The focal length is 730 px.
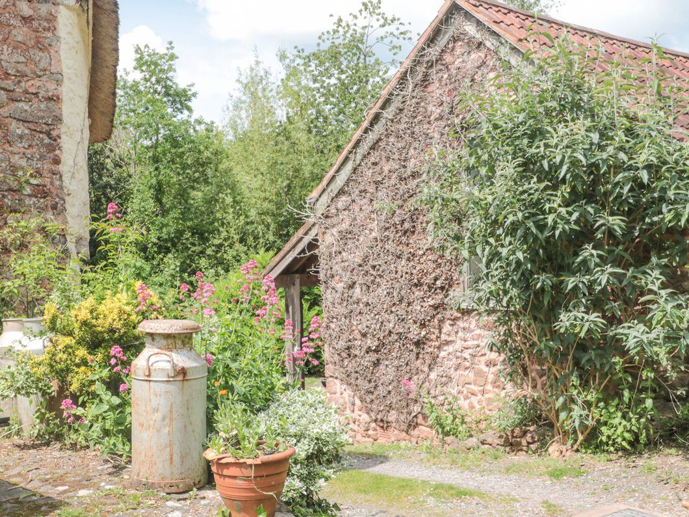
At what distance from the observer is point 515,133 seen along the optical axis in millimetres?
6927

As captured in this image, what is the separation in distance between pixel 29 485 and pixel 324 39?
20.3m

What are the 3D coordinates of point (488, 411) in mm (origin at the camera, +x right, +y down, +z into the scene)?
(1594, 1700, 8220)

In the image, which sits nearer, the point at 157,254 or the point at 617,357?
the point at 617,357

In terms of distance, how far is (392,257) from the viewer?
365 inches

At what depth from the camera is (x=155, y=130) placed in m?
17.9

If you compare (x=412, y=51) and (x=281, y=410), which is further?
(x=412, y=51)

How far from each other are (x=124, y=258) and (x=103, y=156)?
11657 mm

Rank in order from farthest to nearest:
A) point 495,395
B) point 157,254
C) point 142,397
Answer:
point 157,254 → point 495,395 → point 142,397

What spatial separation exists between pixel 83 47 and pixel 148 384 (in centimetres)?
529

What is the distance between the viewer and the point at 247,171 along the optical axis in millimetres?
21012

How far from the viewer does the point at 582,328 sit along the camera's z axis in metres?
6.63

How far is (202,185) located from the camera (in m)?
18.4

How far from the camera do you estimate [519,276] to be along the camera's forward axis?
7.01 metres

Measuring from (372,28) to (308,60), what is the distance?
2.19 meters

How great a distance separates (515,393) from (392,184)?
2.98 meters

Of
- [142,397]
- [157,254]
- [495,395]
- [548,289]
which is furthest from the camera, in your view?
[157,254]

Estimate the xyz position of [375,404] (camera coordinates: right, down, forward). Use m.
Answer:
(0.40, 1.92, 9.66)

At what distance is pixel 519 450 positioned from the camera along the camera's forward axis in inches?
303

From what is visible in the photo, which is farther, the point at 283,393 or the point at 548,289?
the point at 548,289

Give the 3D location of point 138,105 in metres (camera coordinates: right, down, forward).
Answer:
(-5.23, -3.89, 18.16)

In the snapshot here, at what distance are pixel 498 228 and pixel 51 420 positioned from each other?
4362mm

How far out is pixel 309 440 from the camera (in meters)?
4.33
